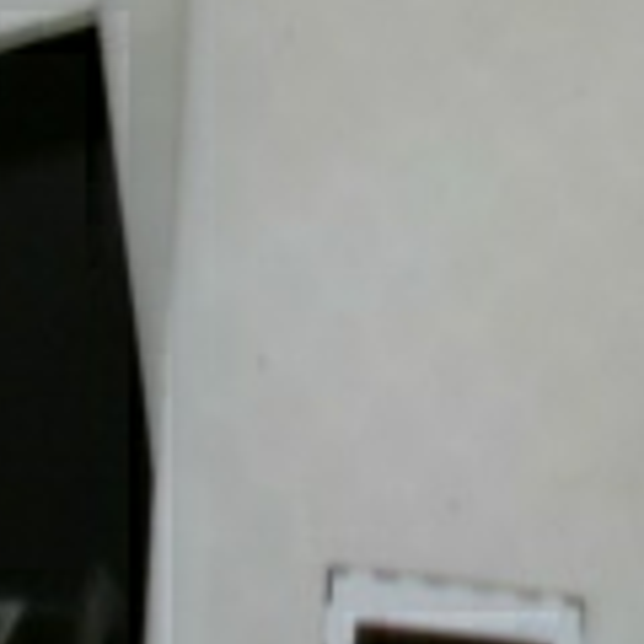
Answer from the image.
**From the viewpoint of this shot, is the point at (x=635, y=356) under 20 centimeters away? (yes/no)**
Yes.

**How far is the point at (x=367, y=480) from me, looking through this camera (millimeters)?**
The point at (x=367, y=480) sits about 83 millimeters away.

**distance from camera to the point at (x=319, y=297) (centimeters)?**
Depth: 8.1 centimeters.

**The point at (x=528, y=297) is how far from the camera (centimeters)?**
The point at (x=528, y=297) sits about 8.1 centimeters away.

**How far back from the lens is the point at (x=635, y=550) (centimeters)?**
It's 8.4 centimeters away.

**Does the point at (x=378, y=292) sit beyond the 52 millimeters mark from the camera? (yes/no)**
Yes.

